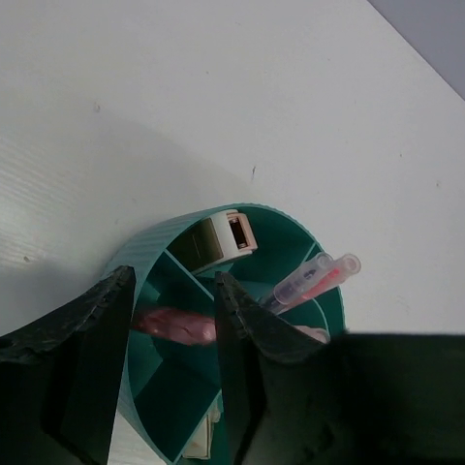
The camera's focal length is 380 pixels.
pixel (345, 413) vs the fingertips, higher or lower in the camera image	Lower.
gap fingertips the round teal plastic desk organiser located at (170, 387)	103 mm.
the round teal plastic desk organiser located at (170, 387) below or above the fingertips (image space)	Below.
